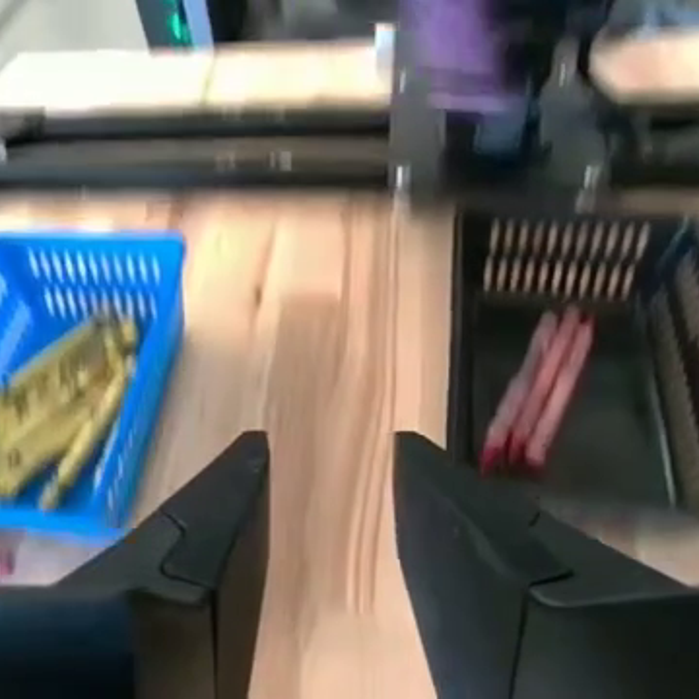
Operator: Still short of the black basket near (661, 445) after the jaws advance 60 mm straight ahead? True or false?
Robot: True.
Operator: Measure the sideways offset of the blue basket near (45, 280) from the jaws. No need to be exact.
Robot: Left: 143 mm.
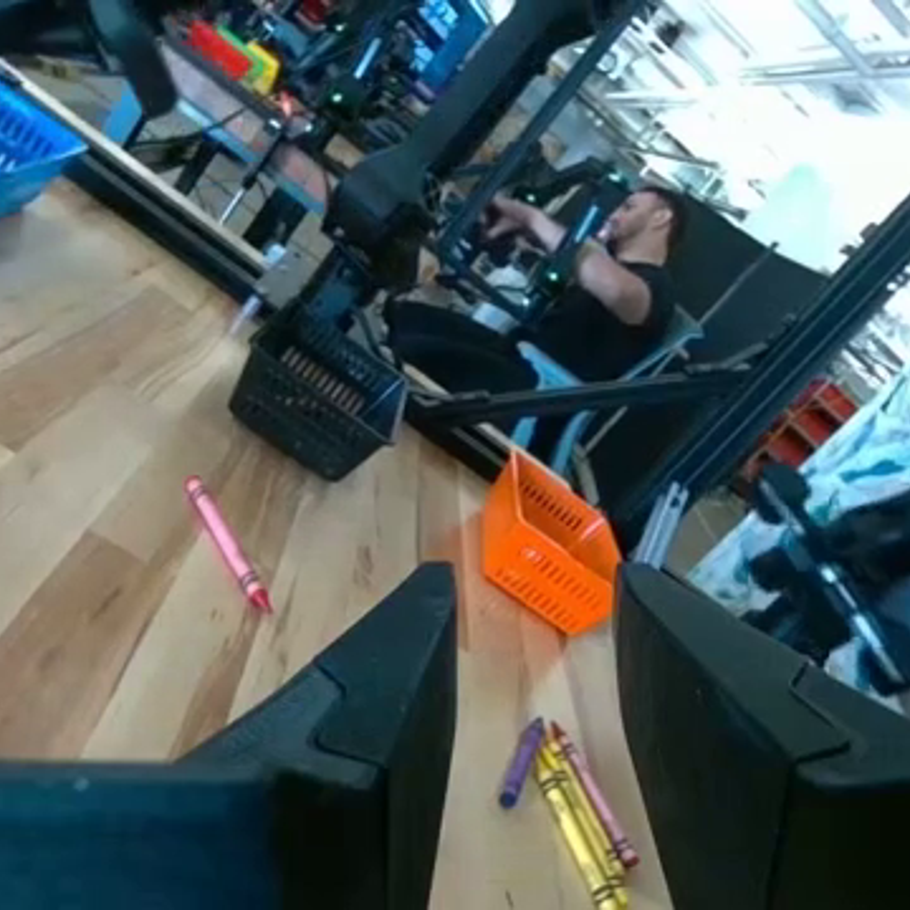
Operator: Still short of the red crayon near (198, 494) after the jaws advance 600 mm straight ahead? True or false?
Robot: False.
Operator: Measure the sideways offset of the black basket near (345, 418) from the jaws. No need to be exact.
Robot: Left: 94 mm.
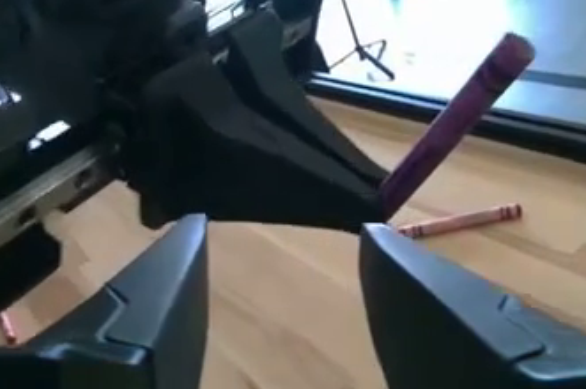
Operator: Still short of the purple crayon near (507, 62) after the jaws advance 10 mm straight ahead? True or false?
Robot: True.
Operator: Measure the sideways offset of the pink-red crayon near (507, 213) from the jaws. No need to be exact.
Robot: Right: 171 mm.
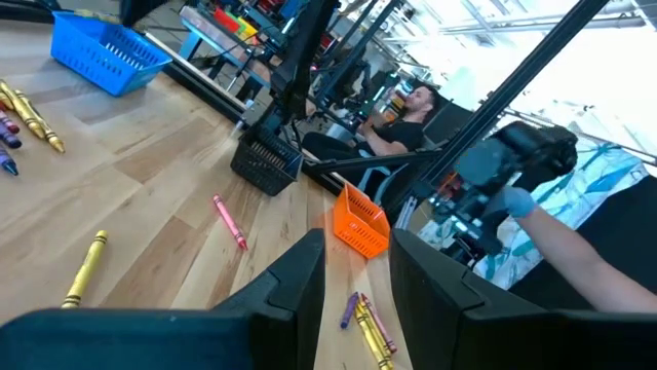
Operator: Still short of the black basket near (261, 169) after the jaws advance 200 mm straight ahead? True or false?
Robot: True.
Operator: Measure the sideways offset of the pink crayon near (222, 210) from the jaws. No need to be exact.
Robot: Left: 152 mm.
